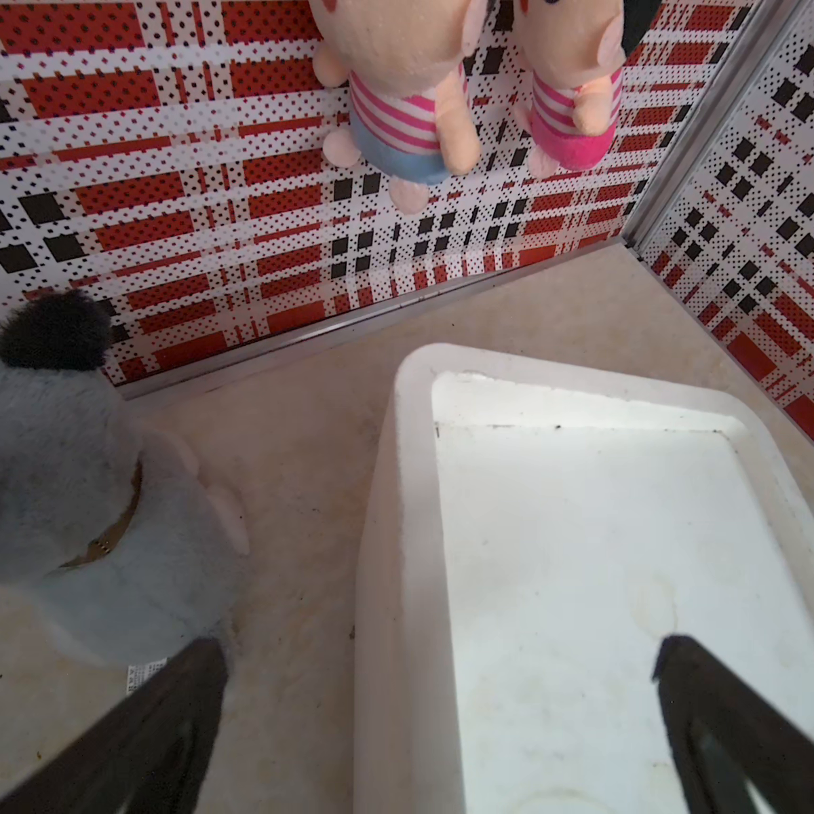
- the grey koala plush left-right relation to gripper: Left
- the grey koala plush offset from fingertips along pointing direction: 10 cm
